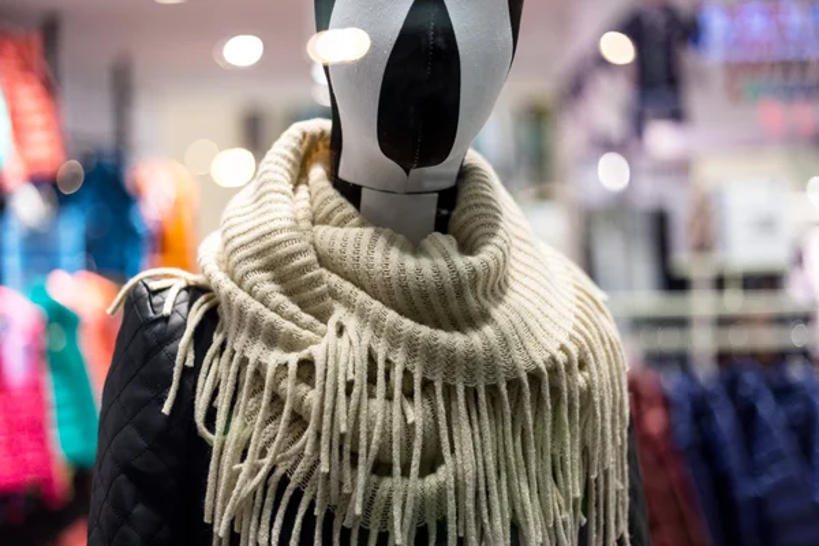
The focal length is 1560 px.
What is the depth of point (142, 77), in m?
4.044
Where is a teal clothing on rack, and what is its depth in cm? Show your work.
Pixel: (68, 381)
Edge pixels: (44, 284), (86, 467)
Apparent size = √((86 − 44)² + (467 − 284)²) = 188 px
Physical size ≈ 43.8 cm
Distance from the camera = focal length × physical size ÷ apparent size = 1560 × 43.8 ÷ 188 = 363.4 cm
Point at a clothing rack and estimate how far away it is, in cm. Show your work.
Pixel: (714, 320)
Edge pixels: (613, 311), (810, 320)
Apparent size = √((810 − 613)² + (320 − 311)²) = 197 px
Physical size ≈ 49.4 cm
Distance from the camera = focal length × physical size ÷ apparent size = 1560 × 49.4 ÷ 197 = 391.2 cm
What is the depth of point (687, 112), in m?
3.740
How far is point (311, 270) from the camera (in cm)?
222.5
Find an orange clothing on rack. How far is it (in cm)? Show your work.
Pixel: (90, 317)
Edge pixels: (78, 272), (100, 397)
Apparent size = √((100 − 78)² + (397 − 272)²) = 127 px
Physical size ≈ 31.5 cm
Distance from the camera = focal length × physical size ÷ apparent size = 1560 × 31.5 ÷ 127 = 386.9 cm
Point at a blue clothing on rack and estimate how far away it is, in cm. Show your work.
Pixel: (111, 219)
Edge pixels: (97, 153), (123, 280)
Apparent size = √((123 − 97)² + (280 − 153)²) = 130 px
Physical size ≈ 38.4 cm
Distance from the camera = focal length × physical size ÷ apparent size = 1560 × 38.4 ÷ 130 = 460.8 cm
